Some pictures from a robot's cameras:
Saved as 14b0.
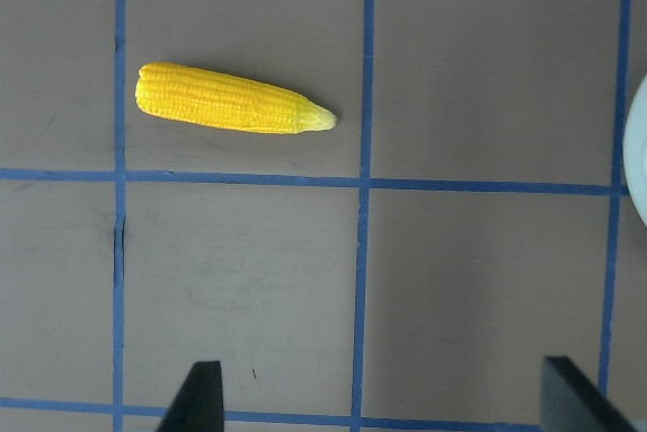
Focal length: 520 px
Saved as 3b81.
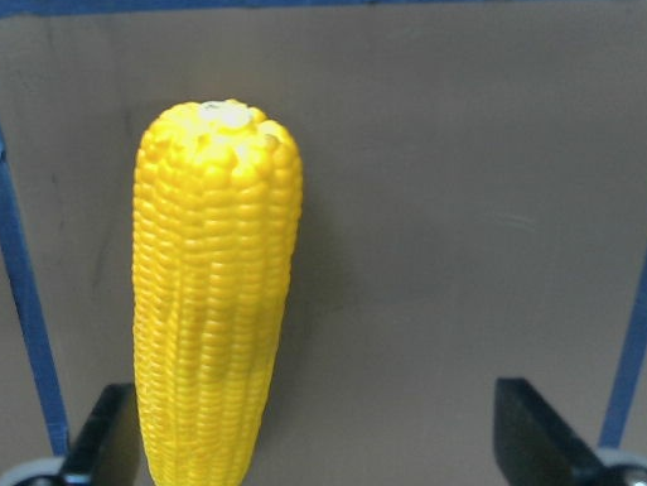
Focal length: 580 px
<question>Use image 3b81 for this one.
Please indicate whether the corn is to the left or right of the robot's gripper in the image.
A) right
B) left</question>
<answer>B)</answer>
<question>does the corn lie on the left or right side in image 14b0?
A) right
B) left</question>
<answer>B)</answer>
